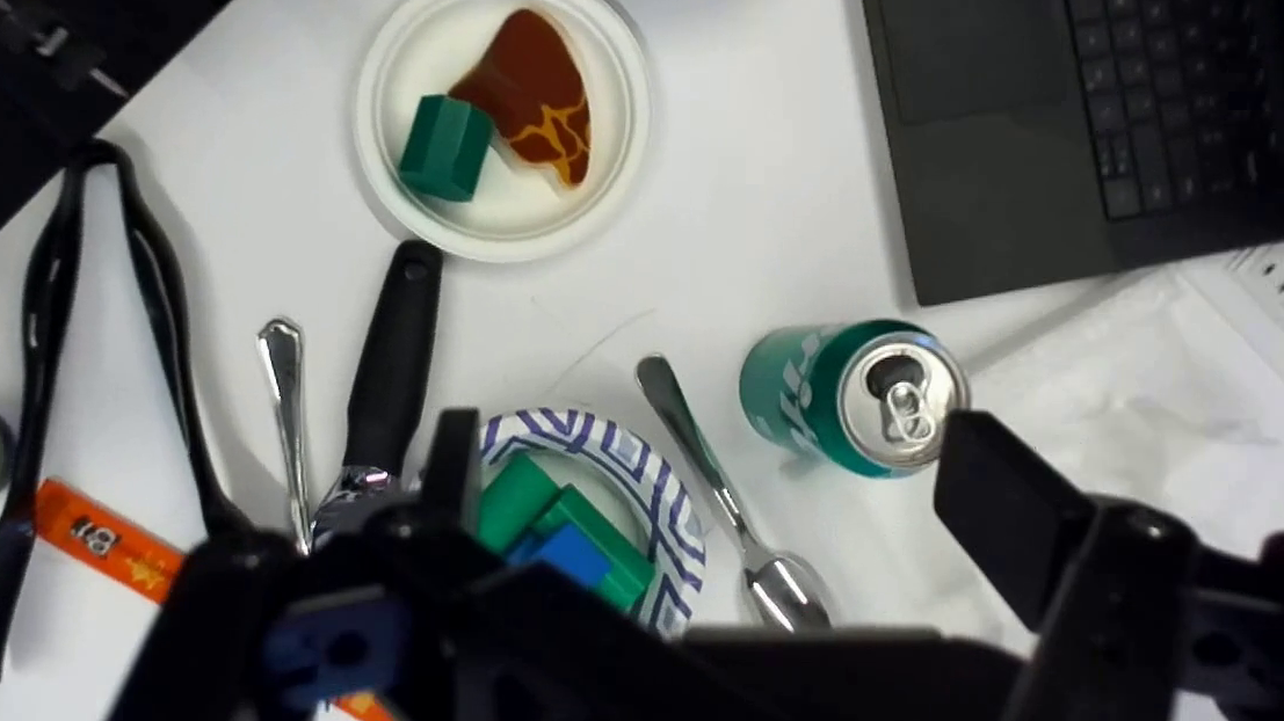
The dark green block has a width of 38 mm.
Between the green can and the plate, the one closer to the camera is the green can.
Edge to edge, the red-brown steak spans 69 mm.
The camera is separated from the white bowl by 407 mm.
